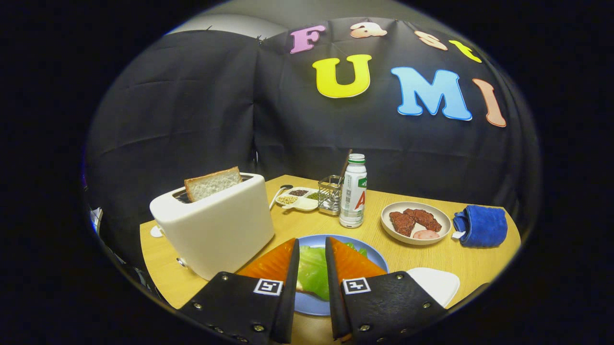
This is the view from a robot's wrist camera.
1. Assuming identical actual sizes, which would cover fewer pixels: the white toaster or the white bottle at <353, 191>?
the white bottle
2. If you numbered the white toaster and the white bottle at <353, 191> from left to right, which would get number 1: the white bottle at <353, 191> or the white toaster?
the white toaster
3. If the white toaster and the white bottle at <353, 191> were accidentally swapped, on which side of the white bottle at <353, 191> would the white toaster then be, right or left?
right
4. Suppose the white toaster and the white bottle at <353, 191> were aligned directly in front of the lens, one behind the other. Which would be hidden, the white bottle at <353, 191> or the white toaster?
the white bottle
